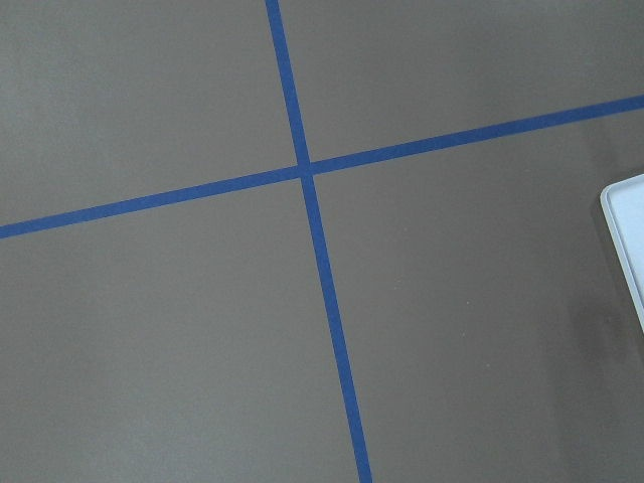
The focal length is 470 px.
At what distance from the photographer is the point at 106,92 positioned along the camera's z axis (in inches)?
14.79

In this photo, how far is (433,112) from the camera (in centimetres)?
36.1

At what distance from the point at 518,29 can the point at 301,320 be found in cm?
28.0

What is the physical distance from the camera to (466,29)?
35.9 cm

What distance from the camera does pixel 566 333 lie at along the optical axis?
35.7 cm

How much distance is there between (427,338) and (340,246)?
98 millimetres

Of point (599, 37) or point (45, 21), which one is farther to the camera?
point (45, 21)

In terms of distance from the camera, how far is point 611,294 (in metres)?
0.355

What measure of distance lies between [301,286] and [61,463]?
0.803ft

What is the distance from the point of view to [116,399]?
0.377 metres

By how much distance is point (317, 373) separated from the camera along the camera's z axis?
368mm

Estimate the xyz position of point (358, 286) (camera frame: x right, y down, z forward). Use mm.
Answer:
(28, 33, 366)

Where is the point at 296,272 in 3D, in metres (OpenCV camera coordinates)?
(-0.021, 0.022, 0.369)

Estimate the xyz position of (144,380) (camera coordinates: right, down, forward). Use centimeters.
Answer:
(-14.3, 11.0, 37.6)

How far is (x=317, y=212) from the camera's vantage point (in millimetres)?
367

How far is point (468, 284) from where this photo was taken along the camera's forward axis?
361mm

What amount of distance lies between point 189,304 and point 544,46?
34.0cm

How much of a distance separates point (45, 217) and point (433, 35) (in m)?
0.340
